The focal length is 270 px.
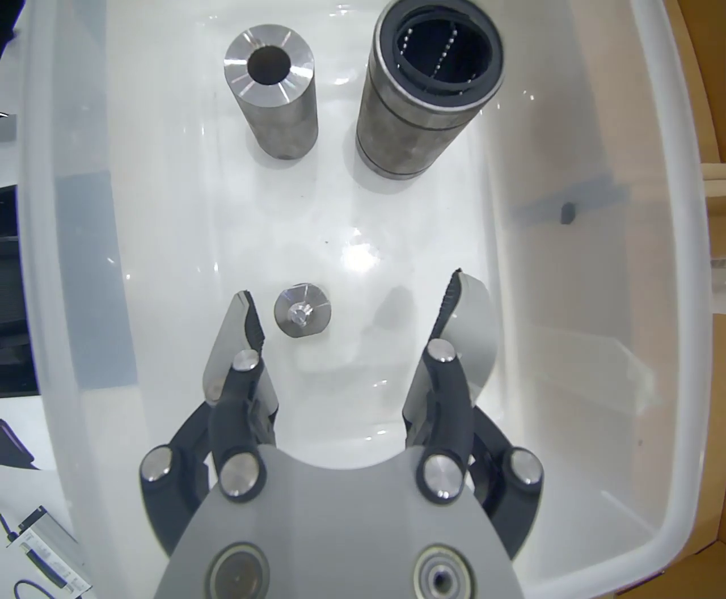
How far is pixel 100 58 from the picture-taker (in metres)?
0.148

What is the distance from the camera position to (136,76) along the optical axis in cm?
15.1

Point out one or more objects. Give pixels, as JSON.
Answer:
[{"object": "small round steel stud", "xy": [302, 312]}]

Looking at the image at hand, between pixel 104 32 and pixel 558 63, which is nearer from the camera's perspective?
pixel 558 63

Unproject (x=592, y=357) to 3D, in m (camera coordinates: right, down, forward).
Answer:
(0.107, 0.031, 0.114)

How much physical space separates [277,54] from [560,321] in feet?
0.591

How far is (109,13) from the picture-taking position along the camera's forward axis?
5.79 inches

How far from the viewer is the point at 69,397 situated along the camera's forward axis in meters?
0.154

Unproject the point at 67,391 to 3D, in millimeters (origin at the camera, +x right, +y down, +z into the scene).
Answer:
(-174, 63, 153)

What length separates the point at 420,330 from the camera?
171 mm

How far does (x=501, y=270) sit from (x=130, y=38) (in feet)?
0.886

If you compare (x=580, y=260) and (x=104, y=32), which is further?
(x=104, y=32)

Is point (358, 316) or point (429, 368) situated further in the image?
point (358, 316)

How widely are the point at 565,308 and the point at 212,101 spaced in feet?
0.735

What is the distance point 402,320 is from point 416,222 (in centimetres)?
6.1

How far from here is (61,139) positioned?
14.8 cm

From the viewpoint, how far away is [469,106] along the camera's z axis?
0.309ft

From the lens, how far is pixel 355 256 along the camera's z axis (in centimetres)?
16.6
